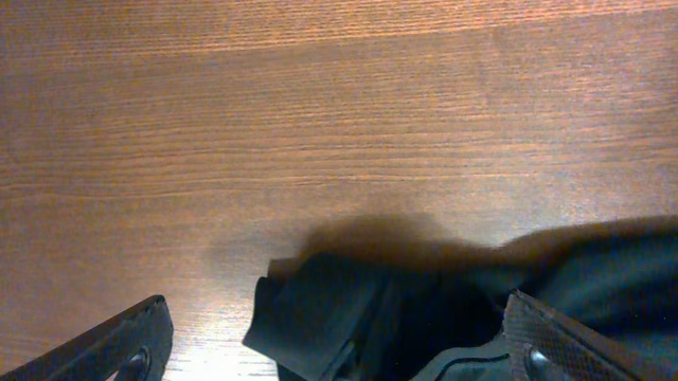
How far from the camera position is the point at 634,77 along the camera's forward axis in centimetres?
23.5

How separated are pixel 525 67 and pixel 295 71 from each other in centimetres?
16.4

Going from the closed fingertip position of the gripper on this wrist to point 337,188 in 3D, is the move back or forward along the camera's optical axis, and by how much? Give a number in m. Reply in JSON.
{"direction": "forward", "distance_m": 0.169}

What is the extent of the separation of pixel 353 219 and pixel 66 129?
243mm

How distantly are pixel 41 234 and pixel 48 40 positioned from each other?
0.16 m

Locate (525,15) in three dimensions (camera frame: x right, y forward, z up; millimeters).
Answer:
(128, 234, 121)

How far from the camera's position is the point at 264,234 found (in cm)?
27.5

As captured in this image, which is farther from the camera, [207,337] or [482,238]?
[207,337]

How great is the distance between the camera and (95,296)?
297mm

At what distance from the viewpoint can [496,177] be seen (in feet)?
0.83

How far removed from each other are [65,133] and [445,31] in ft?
1.00

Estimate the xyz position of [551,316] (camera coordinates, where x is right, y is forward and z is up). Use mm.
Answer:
(47, 76, -28)

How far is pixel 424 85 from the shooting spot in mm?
247

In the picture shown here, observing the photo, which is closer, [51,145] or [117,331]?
[117,331]

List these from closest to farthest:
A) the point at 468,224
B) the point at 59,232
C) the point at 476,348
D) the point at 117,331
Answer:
the point at 117,331 < the point at 476,348 < the point at 468,224 < the point at 59,232

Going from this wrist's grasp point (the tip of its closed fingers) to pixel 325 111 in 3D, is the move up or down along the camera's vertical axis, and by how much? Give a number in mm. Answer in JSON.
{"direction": "up", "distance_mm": 93}

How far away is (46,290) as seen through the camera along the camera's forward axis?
0.984 feet

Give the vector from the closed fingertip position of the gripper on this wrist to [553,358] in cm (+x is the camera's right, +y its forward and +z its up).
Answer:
(4.8, -2.1, -0.3)

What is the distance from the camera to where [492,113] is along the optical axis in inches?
9.70

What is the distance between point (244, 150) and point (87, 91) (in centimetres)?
13.4

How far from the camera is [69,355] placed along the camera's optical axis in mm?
63

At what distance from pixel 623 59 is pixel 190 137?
0.32 metres

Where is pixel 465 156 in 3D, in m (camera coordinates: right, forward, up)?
(0.093, 0.253, 0.026)

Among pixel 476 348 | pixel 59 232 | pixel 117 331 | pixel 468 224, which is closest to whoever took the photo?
pixel 117 331

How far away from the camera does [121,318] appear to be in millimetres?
78

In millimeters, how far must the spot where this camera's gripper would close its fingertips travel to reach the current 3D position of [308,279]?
156

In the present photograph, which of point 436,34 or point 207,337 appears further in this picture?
point 207,337
